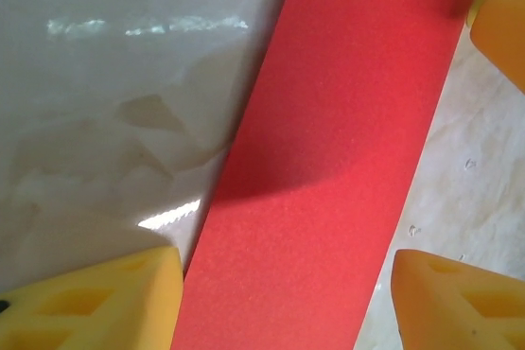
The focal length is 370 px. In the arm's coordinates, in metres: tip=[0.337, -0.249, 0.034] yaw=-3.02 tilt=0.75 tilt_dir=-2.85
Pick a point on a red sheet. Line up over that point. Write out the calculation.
Red sheet: pixel (310, 197)
Spot straight below the gripper: (245, 234)
Offset right in the image ≈ 0.026 m
Offset up in the image ≈ 0.003 m
Image right, in the arm's axes = (cos(yaw), sin(yaw)) = (cos(-3.02), sin(-3.02)) = (-0.993, -0.121)
Image up, in the arm's axes = (-sin(yaw), cos(yaw)) = (0.121, -0.993)
Move = offset right × image right + offset up × image up = 0.026 × (-0.993, -0.121) + 0.003 × (0.121, -0.993) = (-0.025, -0.006) m
Goal = tip + move = (0.337, -0.249) + (-0.025, -0.006) = (0.312, -0.255) m
Length of the move = √((-0.025)² + (-0.006)²) = 0.026 m
Lined up before moving (within 0.02 m)? 0.026 ≥ 0.02, so no
